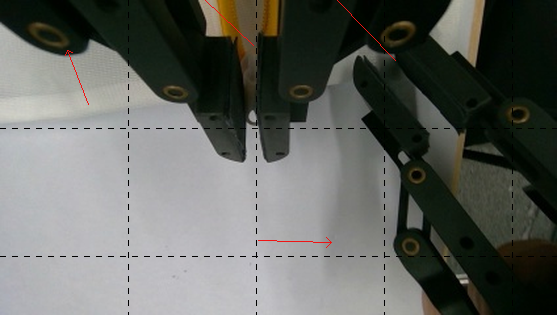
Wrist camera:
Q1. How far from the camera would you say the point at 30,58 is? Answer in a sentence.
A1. The range from the camera to the point at 30,58 is 4.6 in.

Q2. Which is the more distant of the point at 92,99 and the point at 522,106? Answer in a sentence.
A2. Of the pair the point at 92,99 and the point at 522,106, the one farther out is the point at 92,99.

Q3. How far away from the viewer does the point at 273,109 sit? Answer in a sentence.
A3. The z-distance from the camera to the point at 273,109 is 2.7 in.

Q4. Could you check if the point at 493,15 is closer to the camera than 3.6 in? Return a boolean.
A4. False

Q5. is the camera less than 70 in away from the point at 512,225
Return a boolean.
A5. True

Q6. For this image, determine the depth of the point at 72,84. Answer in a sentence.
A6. In this image, the depth of the point at 72,84 is roughly 4.8 in.

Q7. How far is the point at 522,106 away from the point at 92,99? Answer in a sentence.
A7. The real-world distance between the point at 522,106 and the point at 92,99 is approximately 6.3 in.

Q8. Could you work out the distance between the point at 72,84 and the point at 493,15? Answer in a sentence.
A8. The Euclidean distance from the point at 72,84 to the point at 493,15 measures 8.9 in.

